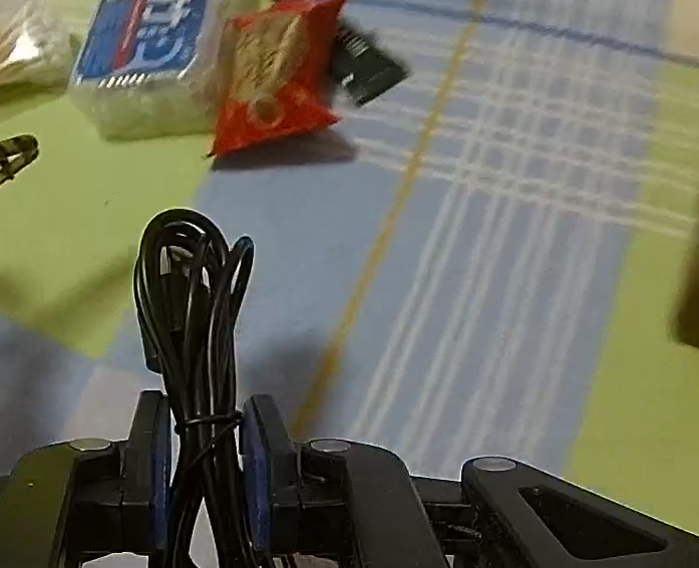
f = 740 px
What's the depth to the spot at pixel (544, 376)?
207 millimeters
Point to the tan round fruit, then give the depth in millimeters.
no tan round fruit in this image
What is the depth value of the spot at pixel (615, 183)?
230 millimeters
Estimate depth: the box.
258 millimeters
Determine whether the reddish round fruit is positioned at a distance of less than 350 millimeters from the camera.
not in view
